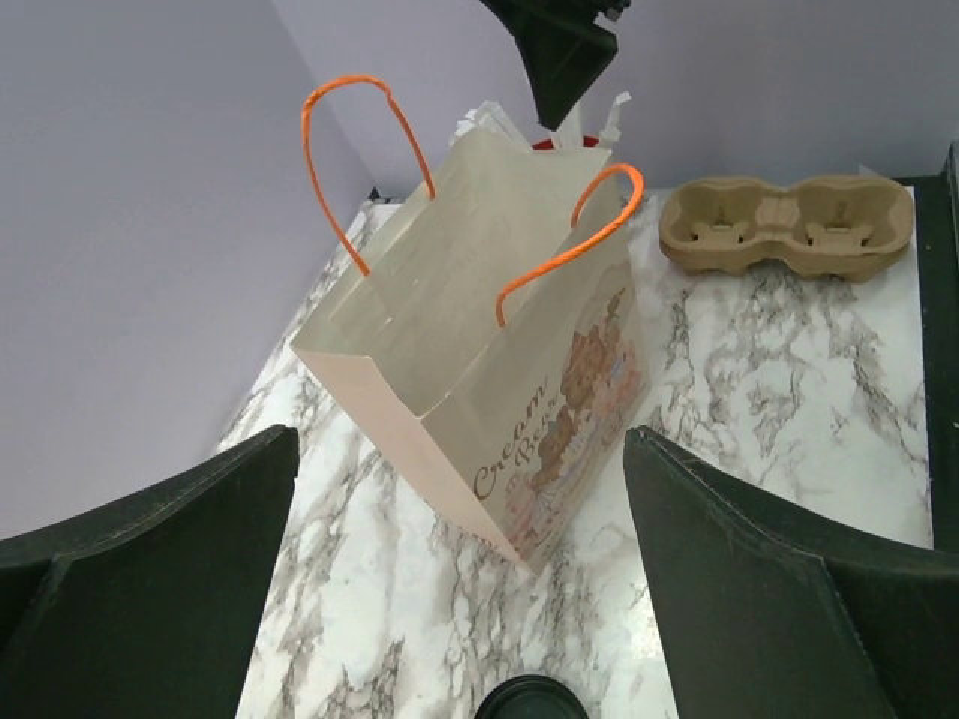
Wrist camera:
From the end effector fingertips to the printed paper bag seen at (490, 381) it is 17.1 cm.
